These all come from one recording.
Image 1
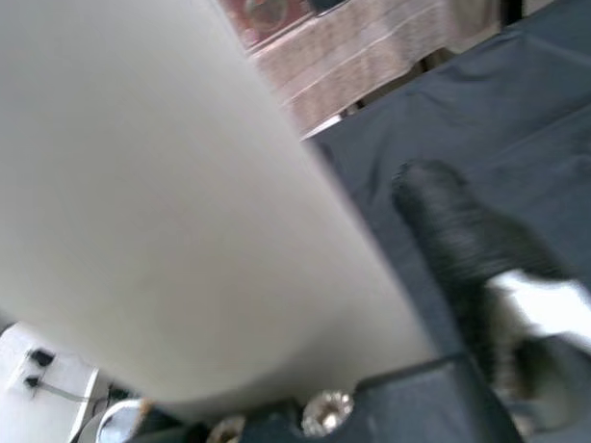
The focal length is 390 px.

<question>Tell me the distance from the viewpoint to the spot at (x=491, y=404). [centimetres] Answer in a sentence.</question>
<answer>Relative to the camera, the spot at (x=491, y=404) sits at a depth of 5.0 cm.</answer>
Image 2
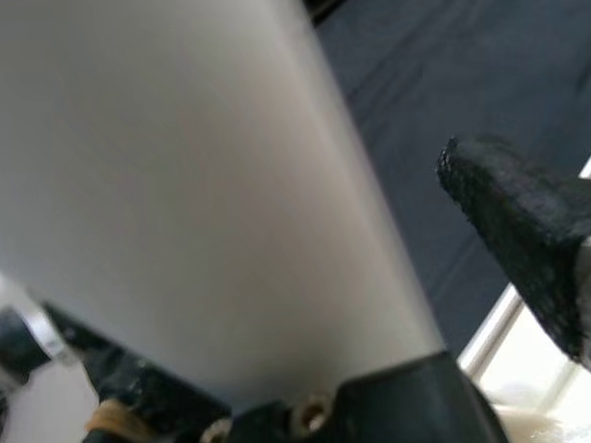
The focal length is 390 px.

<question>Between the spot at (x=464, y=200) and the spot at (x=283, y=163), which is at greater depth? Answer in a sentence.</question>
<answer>Comparing the spot at (x=464, y=200) with the spot at (x=283, y=163), the object at greater depth is the spot at (x=464, y=200).</answer>
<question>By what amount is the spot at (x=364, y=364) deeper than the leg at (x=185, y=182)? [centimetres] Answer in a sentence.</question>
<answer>Behind the leg at (x=185, y=182), at a greater camera distance, sits the spot at (x=364, y=364), by 2.1 cm.</answer>
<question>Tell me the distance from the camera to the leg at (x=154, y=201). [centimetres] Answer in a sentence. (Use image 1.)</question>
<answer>The camera is separated from the leg at (x=154, y=201) by 5.6 cm.</answer>
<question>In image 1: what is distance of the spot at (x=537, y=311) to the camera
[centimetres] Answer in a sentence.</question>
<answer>The camera is separated from the spot at (x=537, y=311) by 6.6 cm.</answer>
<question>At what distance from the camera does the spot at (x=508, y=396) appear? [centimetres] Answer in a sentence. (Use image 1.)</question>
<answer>The range from the camera to the spot at (x=508, y=396) is 7.1 cm.</answer>
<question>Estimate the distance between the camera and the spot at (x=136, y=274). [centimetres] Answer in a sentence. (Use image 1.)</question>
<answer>The spot at (x=136, y=274) lies at roughly 6.1 cm from the camera.</answer>
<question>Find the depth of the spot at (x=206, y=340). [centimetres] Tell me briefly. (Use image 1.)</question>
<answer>The spot at (x=206, y=340) is at a depth of 6.9 cm.</answer>
